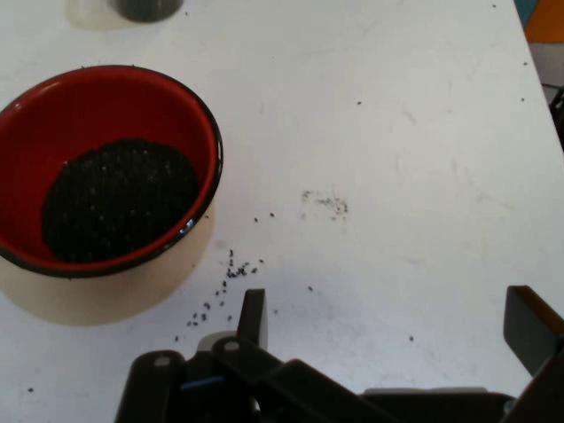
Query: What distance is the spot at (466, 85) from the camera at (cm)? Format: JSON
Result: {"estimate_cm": 43.8}
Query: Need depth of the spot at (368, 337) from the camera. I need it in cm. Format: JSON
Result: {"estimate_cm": 33.9}
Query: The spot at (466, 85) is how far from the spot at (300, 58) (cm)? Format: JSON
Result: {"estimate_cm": 13.8}
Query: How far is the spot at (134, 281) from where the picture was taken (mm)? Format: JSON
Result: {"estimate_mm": 359}
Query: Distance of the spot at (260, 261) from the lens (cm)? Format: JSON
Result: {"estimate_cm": 36.5}
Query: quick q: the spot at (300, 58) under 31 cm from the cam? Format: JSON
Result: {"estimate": false}
